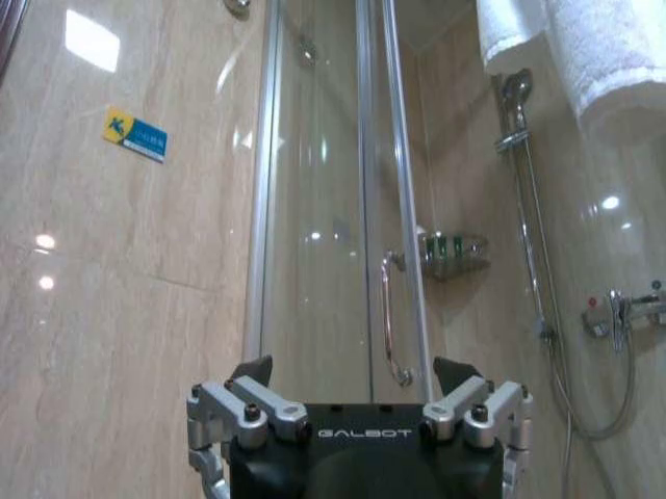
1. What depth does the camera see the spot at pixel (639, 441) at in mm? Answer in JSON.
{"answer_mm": 869}
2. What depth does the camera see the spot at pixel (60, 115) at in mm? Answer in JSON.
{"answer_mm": 691}
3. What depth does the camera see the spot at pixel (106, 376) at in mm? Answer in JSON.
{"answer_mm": 632}
